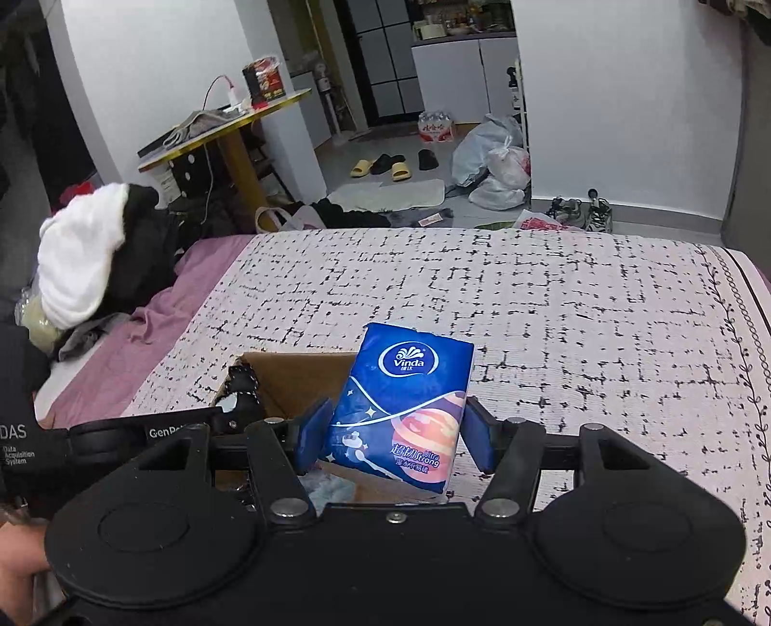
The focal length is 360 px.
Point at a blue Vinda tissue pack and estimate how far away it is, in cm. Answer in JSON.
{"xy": [405, 405], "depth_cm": 12.0}
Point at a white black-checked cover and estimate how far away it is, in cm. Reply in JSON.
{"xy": [554, 308], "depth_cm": 38.1}
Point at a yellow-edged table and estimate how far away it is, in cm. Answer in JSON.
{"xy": [227, 130], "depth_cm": 65.7}
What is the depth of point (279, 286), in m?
0.55
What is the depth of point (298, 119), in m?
1.57
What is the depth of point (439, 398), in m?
0.12
